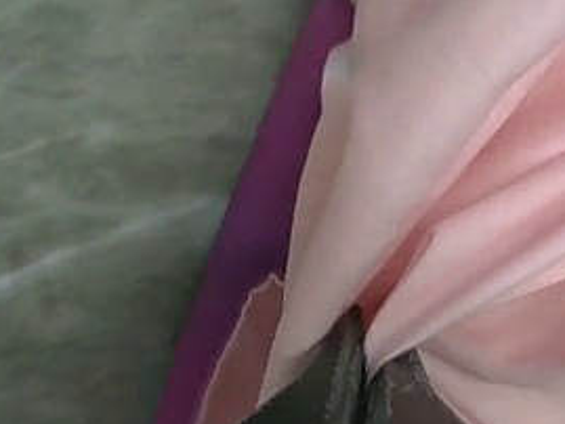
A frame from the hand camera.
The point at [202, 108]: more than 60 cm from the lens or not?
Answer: no
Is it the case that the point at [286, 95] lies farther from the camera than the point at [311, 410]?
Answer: yes
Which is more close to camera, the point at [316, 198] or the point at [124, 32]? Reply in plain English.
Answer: The point at [316, 198] is closer to the camera.
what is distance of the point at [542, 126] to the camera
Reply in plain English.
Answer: Roughly 13.1 cm from the viewpoint.
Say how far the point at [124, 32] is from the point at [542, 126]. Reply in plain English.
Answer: Around 13.3 cm.
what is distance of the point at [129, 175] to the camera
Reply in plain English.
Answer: Somewhere near 23.2 cm.
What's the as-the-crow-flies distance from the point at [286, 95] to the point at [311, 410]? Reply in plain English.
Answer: Estimated: 15.4 cm.
